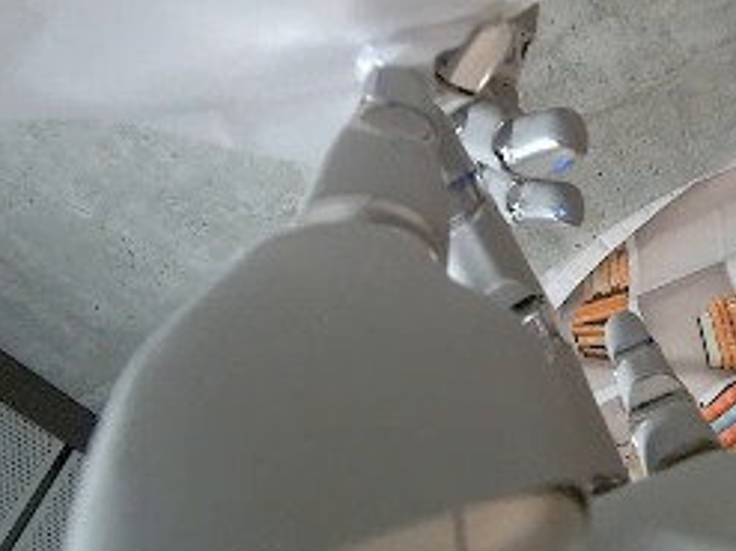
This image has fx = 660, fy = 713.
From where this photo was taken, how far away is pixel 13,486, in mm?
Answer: Maybe 1425 mm.
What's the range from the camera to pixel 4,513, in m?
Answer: The depth is 1.393 m.
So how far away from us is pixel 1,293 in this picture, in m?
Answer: 1.400 m from the camera.
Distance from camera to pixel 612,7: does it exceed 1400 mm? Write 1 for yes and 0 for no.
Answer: 0
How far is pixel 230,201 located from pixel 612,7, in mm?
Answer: roughly 656 mm
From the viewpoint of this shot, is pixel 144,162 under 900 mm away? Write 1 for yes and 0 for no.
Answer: 0
